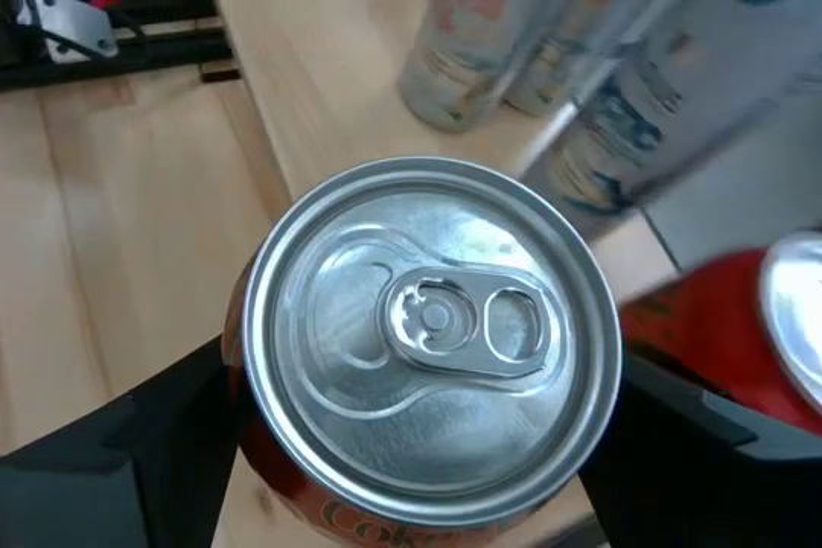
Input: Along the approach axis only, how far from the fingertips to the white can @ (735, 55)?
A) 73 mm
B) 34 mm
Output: A
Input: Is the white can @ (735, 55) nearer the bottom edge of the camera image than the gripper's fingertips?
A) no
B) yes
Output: A
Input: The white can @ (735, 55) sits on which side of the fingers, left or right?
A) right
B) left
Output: A
